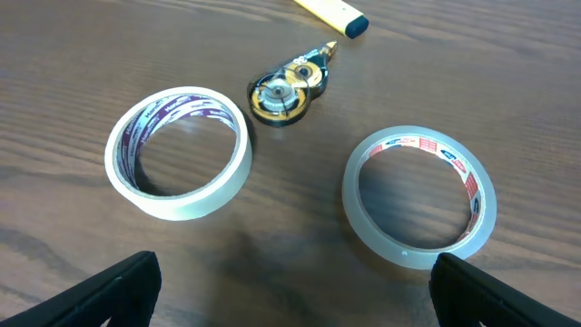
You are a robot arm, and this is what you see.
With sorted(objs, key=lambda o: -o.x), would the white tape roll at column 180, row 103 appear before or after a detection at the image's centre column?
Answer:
After
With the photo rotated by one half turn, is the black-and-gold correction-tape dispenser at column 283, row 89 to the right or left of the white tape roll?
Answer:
Left
